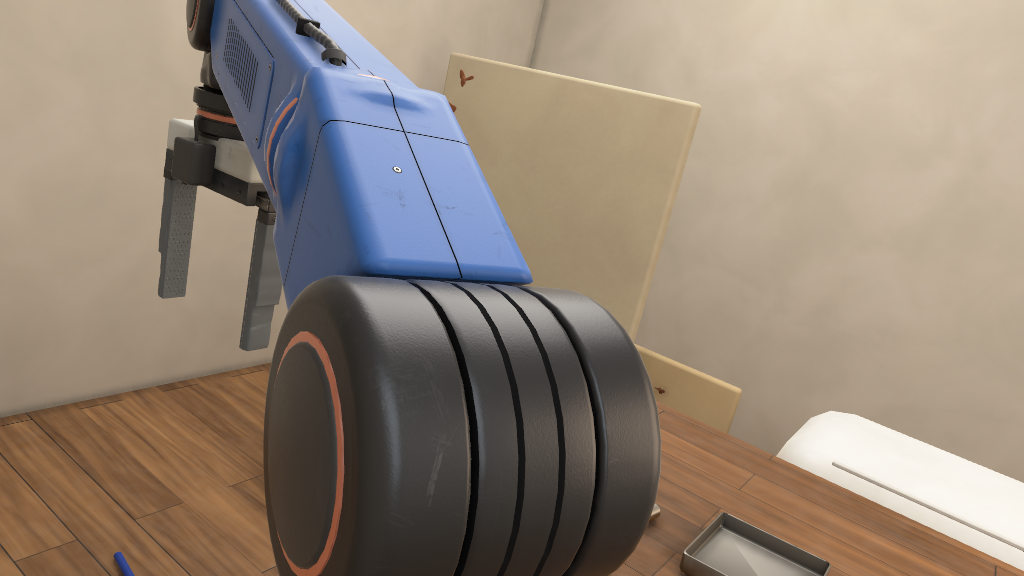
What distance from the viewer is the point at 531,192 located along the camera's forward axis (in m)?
2.783

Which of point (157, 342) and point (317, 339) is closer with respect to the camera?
point (317, 339)

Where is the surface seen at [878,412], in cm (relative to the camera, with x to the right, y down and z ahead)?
(150.0, 51.0, 290.9)

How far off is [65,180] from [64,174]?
0.018 metres

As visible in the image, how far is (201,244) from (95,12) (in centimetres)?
82.1

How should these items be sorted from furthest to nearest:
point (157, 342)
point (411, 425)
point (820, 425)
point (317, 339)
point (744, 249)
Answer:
point (744, 249), point (157, 342), point (820, 425), point (317, 339), point (411, 425)

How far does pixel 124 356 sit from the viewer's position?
2.463m

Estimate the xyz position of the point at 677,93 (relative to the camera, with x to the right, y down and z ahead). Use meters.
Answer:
(0.764, -0.898, 3.280)

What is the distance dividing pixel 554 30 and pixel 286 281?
3.558 m

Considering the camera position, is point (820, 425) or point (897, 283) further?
point (897, 283)

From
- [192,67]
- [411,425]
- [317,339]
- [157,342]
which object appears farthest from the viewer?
[157,342]

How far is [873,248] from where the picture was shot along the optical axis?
2866mm

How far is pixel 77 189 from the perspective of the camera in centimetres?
216.0

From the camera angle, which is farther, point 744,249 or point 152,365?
point 744,249

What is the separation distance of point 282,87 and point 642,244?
2.238 m

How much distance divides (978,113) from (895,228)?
495 mm

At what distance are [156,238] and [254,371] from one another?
28.07 inches

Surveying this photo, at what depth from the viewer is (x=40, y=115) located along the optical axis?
2.015 meters

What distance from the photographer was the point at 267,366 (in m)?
2.957

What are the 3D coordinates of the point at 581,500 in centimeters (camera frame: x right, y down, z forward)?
(2.2, 6.8, 22.8)

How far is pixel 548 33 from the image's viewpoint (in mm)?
3647

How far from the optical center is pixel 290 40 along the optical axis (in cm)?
37.7

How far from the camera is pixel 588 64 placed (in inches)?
138.99
